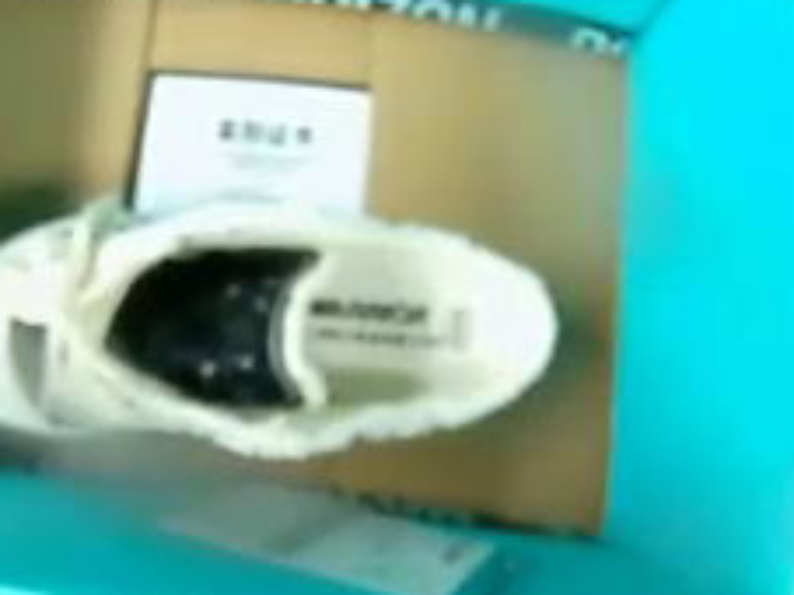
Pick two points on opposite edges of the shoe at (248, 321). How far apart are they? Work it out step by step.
True size ≈ 8.9 cm
Edges: (248, 204), (248, 456)
Apparent size = 456 − 204 = 252 px
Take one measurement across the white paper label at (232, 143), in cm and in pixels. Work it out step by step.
True size ≈ 10.9 cm
Edges: (141, 143), (369, 143)
Apparent size = 369 − 141 = 228 px
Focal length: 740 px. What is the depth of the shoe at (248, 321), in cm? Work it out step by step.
Distance from the camera = focal length × true size / apparent size = 740 × 8.9 / 252 = 26.1 cm
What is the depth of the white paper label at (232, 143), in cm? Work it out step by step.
Distance from the camera = focal length × true size / apparent size = 740 × 10.9 / 228 = 35.4 cm
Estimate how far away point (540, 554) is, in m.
0.282
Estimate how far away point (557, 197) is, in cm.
33.8
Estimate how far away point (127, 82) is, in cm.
33.9
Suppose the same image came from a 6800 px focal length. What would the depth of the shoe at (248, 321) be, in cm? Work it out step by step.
Distance from the camera = focal length × true size / apparent size = 6800 × 8.9 / 252 = 240.2 cm
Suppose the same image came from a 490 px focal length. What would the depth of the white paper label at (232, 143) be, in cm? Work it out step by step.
Distance from the camera = focal length × true size / apparent size = 490 × 10.9 / 228 = 23.4 cm
